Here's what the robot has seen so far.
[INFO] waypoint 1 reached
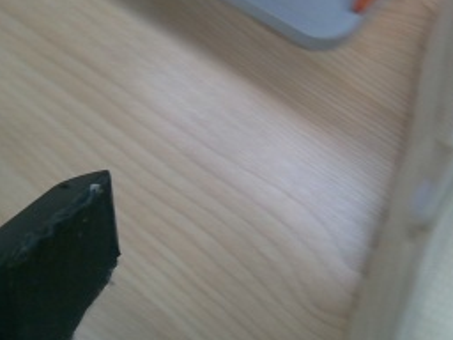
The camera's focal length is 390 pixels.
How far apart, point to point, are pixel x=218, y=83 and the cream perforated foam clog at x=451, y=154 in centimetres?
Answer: 14.5 centimetres
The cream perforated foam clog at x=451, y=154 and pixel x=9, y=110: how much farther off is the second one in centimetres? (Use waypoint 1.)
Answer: 12.8 centimetres
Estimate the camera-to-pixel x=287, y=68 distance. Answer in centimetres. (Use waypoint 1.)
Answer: 23.1 centimetres
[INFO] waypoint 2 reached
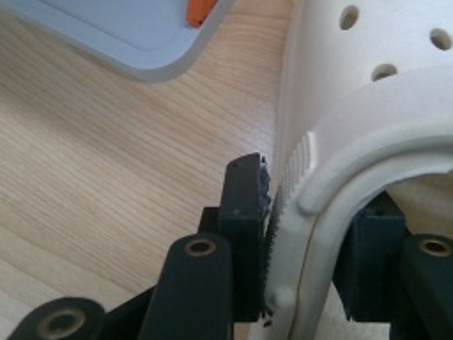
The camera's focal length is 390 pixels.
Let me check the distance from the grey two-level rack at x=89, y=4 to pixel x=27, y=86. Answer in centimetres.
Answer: 5.0 centimetres
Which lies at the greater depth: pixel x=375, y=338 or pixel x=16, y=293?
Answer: pixel x=16, y=293
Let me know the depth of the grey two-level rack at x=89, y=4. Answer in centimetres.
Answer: 19.0 centimetres
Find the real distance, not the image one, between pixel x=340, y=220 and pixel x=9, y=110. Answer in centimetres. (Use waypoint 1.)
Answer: 21.3 centimetres
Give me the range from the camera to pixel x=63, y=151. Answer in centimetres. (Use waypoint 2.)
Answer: 18.3 centimetres
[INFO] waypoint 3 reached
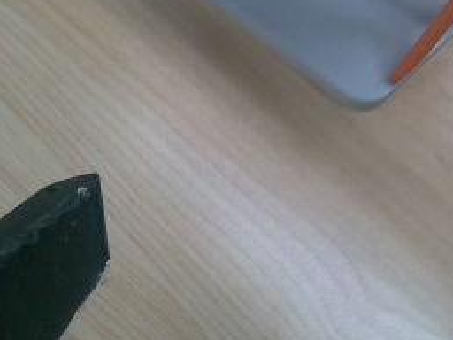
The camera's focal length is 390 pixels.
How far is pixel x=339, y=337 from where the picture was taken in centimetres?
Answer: 20.2 centimetres
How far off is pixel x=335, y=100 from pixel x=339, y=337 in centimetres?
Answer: 15.5 centimetres
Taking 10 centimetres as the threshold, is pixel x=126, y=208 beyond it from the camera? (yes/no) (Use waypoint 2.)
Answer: yes
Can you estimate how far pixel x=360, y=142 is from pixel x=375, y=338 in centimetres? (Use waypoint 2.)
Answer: 11.0 centimetres
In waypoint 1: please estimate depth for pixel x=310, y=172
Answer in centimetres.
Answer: 20.7 centimetres
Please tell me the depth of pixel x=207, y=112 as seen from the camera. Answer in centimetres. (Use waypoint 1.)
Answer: 23.0 centimetres
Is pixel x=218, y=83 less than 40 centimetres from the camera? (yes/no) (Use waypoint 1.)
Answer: yes
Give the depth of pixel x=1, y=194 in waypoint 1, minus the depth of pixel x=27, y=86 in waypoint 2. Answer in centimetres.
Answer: 4.0 centimetres
